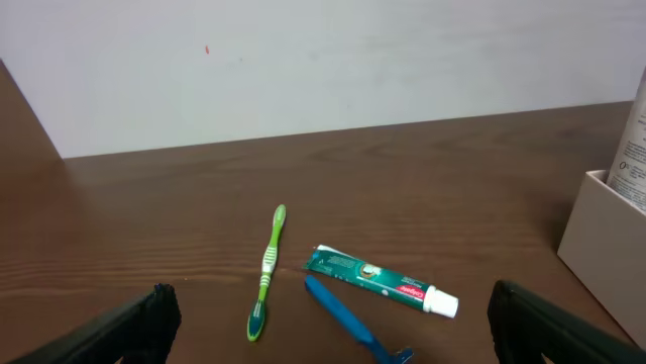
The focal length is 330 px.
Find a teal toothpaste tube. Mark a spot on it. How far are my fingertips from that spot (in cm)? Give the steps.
Where the fingertips would meet: at (322, 298), depth ≈ 9.5 cm
Teal toothpaste tube: at (330, 262), depth ≈ 31.6 cm
Forward = object depth − fingertip depth = 31.6 − 9.5 = 22.1 cm
Right of the fingertips ≈ 0.6 cm
Down from the fingertips ≈ 4.3 cm
Straight-line distance = √(forward² + right² + down²) = √(22.1² + 0.6² + 4.3²) = 22.5 cm
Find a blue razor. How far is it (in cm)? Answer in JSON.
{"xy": [326, 298], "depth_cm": 27.8}
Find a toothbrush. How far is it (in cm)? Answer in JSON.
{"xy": [256, 316], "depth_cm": 27.4}
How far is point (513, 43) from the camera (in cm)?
52.8
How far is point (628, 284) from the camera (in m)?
0.22
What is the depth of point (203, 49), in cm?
52.9
